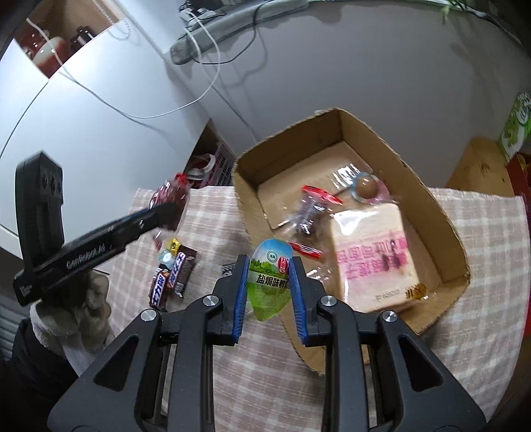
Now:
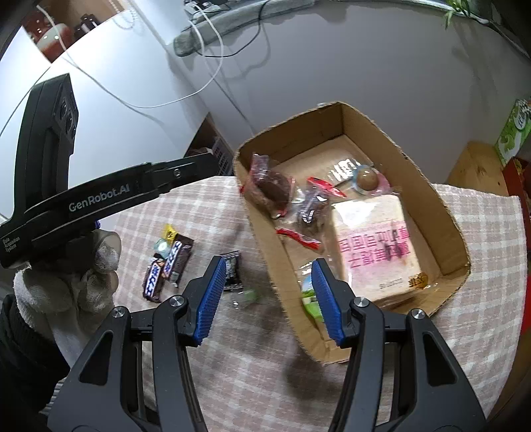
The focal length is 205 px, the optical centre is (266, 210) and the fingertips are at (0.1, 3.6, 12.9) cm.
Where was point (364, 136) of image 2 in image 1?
[363, 143]
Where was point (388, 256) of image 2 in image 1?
[385, 267]
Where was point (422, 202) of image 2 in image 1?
[422, 210]
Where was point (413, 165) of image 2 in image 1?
[412, 173]
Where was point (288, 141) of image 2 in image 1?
[286, 150]
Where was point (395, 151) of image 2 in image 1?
[394, 158]
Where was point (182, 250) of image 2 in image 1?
[186, 262]
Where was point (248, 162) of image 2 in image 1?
[246, 173]
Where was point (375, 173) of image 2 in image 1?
[375, 181]
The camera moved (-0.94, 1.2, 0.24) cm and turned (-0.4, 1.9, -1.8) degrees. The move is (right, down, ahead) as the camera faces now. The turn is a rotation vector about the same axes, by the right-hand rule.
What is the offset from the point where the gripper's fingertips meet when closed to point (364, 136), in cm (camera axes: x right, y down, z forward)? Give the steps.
Same point in image 1: (363, 143)
Lens distortion: too large to triangulate
Depth ≈ 23.3 cm
Right of the camera ≈ 12.7 cm
Down from the camera ≈ -9.6 cm
From the fingertips = (right, down, depth) - fingertips = (12.7, -9.6, 23.3) - (0.1, 3.6, 12.9) = (12.6, -13.2, 10.4) cm
Would closing now pinch that exact spot? no
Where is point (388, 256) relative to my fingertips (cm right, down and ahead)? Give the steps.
Same point in image 1: (385, 267)
Lens distortion: large, but it mostly cancels out here
With the camera's turn undone = (385, 267) rotated by (0.4, -1.9, 1.8) degrees = (374, 268)
Parallax in x = 374 - 388 = -14 px
Pixels from centre = 374 - 266 = 108 px
Depth = (focal length * move right - pixels from centre * move ahead) / parallax = (205 * (-0.94) - 108 * 0.24) / (-14) = (-192.7 - 25.92) / (-14) = -218.62 / (-14) = 15.6 cm
Right of the camera ≈ 10.8 cm
Down from the camera ≈ 4.2 cm
From the fingertips = (right, down, depth) - fingertips = (10.8, 4.2, 15.6) - (0.1, 3.6, 12.9) = (10.7, 0.6, 2.7) cm
Would closing now pinch that exact spot? no
